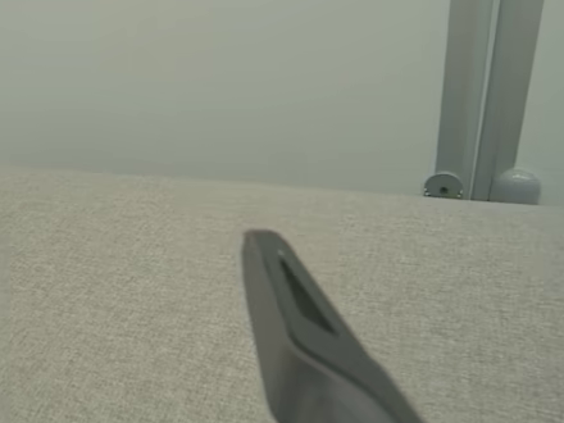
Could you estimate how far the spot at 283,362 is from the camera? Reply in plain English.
The depth at the spot at 283,362 is 9.0 centimetres.

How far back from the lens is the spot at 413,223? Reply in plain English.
The range from the camera to the spot at 413,223 is 40.9 centimetres.

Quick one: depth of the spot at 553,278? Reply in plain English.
Seen from the camera, the spot at 553,278 lies at a depth of 35.3 centimetres.

